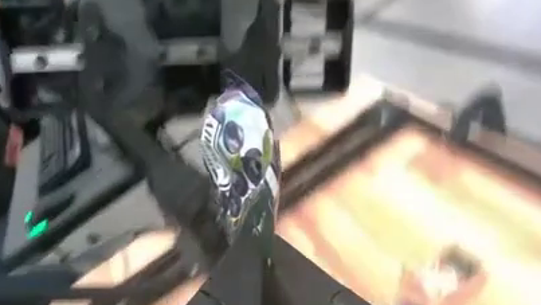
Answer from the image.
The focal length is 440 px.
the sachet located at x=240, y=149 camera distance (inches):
4.6
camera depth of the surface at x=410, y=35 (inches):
105.7
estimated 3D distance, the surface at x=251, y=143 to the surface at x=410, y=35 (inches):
109.1
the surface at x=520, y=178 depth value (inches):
22.8
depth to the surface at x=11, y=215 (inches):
38.8
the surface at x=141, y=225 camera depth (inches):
33.3
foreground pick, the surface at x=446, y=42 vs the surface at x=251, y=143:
surface at x=251, y=143
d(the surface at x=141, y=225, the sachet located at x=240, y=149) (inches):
30.9
